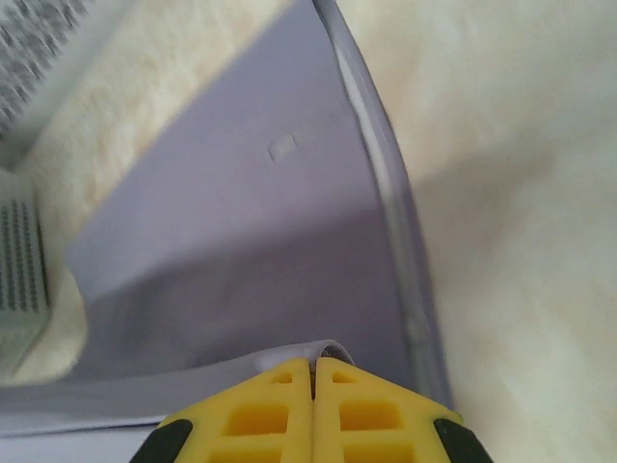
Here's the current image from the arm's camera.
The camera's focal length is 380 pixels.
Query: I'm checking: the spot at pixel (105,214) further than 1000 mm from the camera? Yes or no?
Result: no
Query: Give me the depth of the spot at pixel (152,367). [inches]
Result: around 13 in
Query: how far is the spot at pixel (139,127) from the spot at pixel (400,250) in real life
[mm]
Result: around 355 mm
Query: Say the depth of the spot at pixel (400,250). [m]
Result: around 0.21 m
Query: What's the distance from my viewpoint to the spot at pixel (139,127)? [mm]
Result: around 432 mm
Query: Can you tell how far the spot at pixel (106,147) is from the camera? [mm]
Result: around 480 mm
